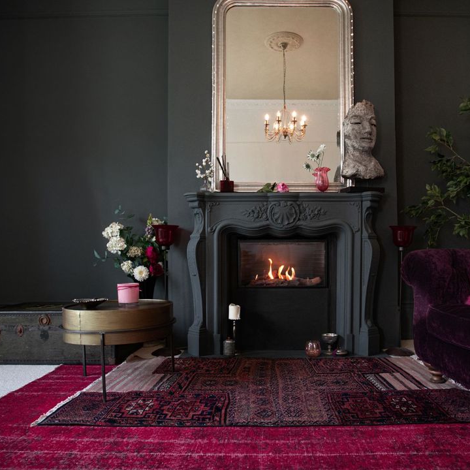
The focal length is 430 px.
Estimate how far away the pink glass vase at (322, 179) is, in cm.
335.5
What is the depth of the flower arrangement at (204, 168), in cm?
340.2
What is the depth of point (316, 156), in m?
3.459
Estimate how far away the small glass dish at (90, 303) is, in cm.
223.4
